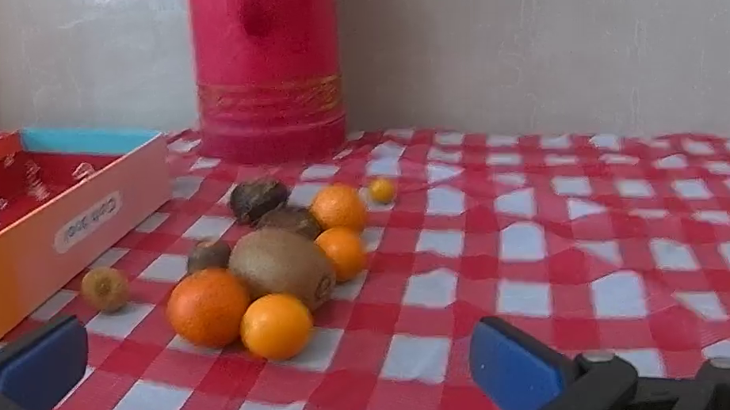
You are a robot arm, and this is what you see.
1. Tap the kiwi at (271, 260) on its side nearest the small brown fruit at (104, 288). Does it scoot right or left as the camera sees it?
right
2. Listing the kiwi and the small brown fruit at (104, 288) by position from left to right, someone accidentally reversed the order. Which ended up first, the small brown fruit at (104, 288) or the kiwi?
the kiwi
